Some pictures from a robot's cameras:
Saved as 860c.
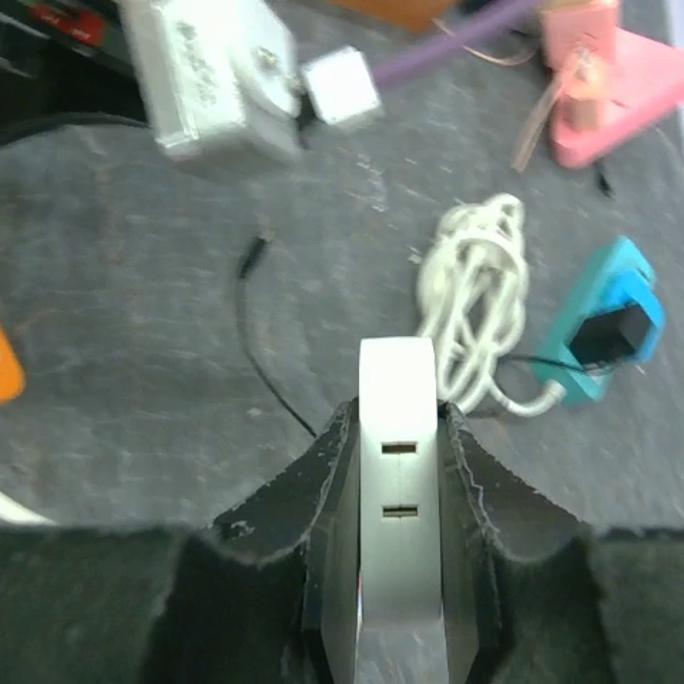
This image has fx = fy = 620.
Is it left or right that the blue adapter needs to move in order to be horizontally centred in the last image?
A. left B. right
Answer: A. left
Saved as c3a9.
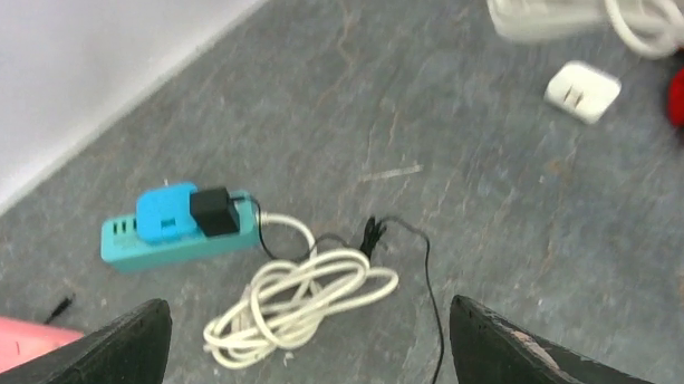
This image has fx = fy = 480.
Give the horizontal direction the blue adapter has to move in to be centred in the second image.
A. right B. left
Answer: A. right
